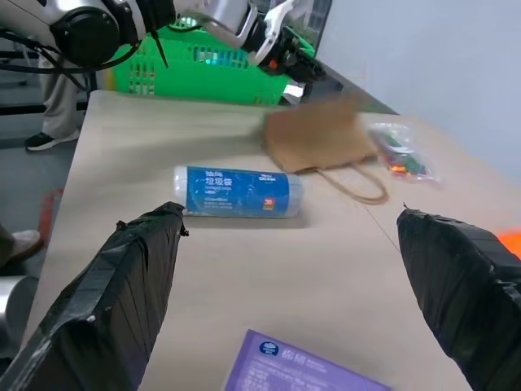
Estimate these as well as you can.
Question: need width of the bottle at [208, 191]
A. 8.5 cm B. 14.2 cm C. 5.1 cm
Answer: C

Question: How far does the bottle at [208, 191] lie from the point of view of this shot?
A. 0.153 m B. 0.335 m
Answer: B

